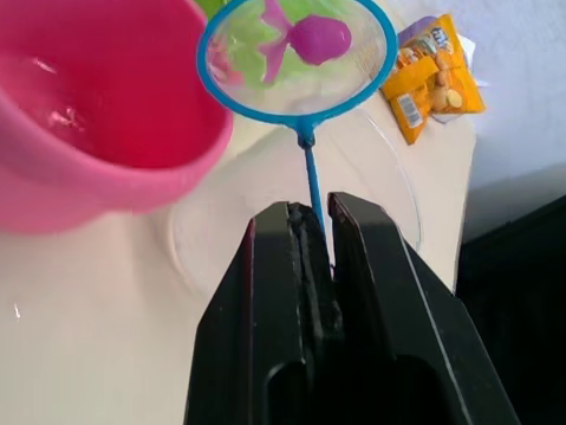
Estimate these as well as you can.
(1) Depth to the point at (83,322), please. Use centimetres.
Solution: Roughly 21.7 cm.
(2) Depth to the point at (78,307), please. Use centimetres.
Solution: Roughly 21.7 cm.
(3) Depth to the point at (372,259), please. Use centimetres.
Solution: Roughly 6.8 cm.
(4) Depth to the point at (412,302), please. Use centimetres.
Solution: Roughly 6.3 cm.
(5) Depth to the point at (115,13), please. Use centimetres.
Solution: Roughly 19.8 cm.
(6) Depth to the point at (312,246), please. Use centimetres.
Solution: Roughly 7.8 cm.
